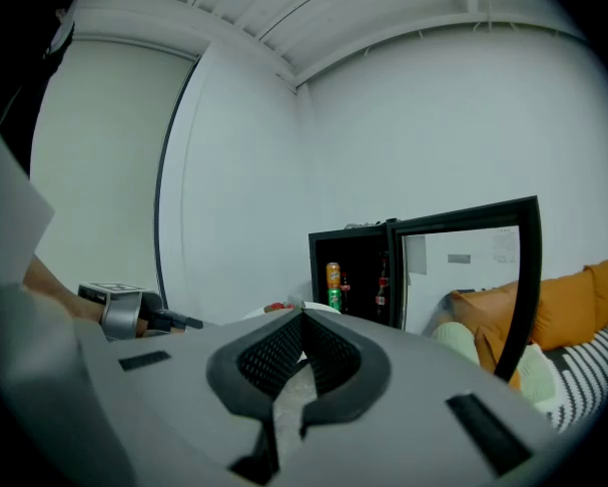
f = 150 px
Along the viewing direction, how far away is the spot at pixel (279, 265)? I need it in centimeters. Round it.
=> 98 cm from the camera.
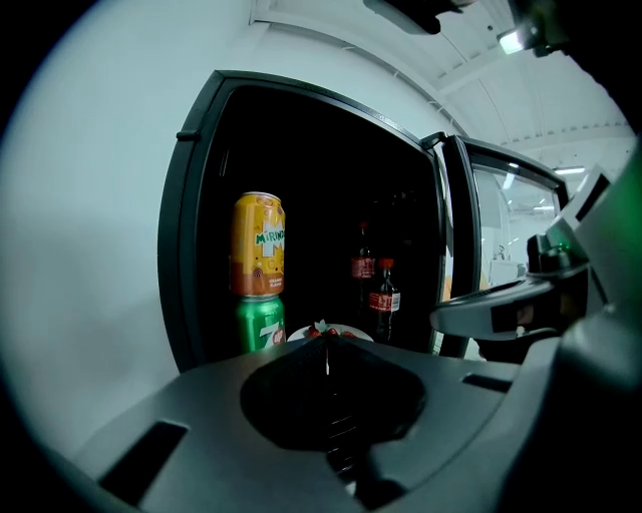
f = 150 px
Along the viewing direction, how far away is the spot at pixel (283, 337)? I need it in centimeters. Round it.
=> 17 cm from the camera.
